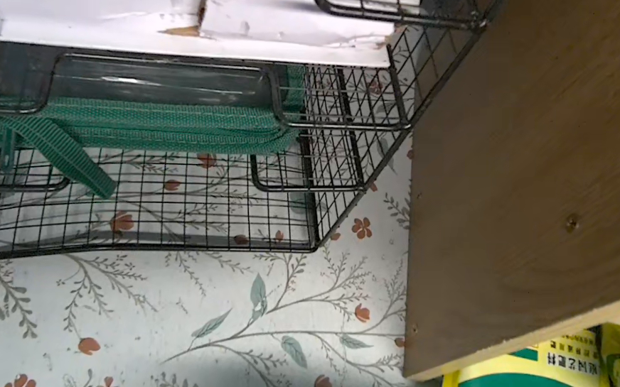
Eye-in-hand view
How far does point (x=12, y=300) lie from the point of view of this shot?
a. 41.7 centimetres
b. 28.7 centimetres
b
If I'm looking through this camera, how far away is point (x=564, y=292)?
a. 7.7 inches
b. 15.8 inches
a
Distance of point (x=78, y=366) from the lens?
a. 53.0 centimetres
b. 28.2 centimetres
b
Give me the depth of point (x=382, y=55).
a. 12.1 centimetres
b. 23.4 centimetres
b
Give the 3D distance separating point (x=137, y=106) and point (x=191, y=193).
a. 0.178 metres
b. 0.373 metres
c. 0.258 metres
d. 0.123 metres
d
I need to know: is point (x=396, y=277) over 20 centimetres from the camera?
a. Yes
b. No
a
